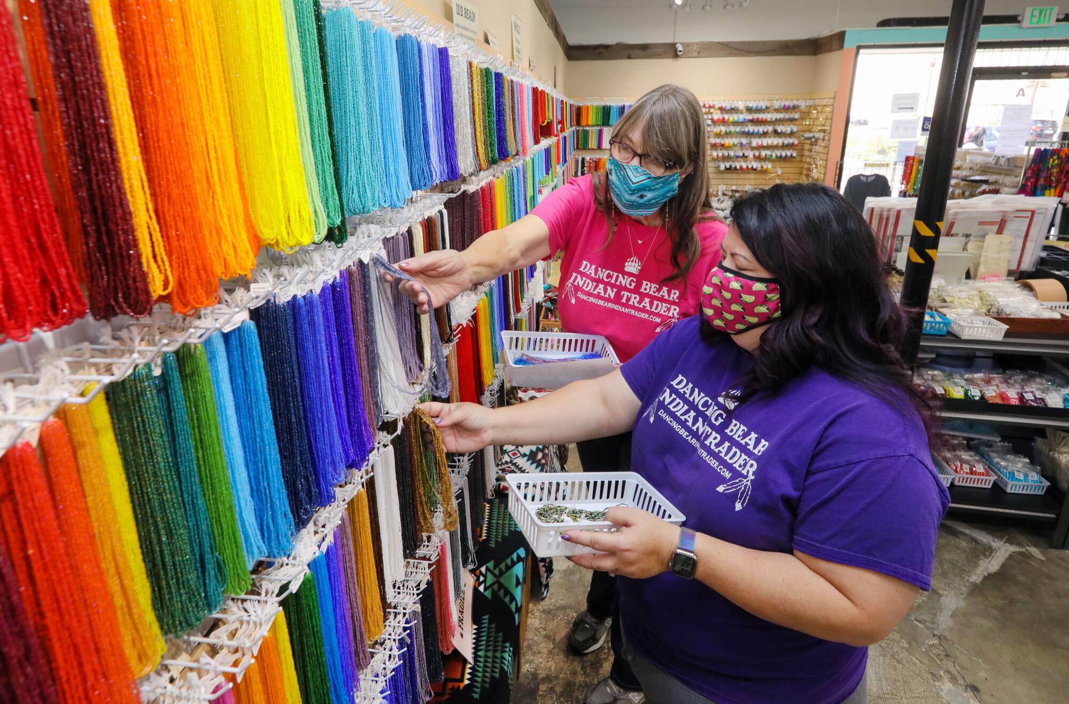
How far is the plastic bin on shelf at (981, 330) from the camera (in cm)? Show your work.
Edge pixels: (949, 326), (1007, 328)
Actual size ≈ 29.5 cm
Size in pixels = √((1007 − 949)² + (328 − 326)²) = 58 px
Focal length ≈ 610 px
Distance = focal length × actual size ÷ size in pixels = 610 × 29.5 ÷ 58 = 310.3 cm
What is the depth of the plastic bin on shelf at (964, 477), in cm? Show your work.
Edge pixels: (936, 466), (994, 481)
Actual size ≈ 33.8 cm
Size in pixels = √((994 − 936)² + (481 − 466)²) = 60 px
Distance = focal length × actual size ÷ size in pixels = 610 × 33.8 ÷ 60 = 343.6 cm
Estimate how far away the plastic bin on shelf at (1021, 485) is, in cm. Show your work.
Edge pixels: (995, 481), (1049, 484)
Actual size ≈ 29.4 cm
Size in pixels = √((1049 − 995)² + (484 − 481)²) = 54 px
Distance = focal length × actual size ÷ size in pixels = 610 × 29.4 ÷ 54 = 332.1 cm
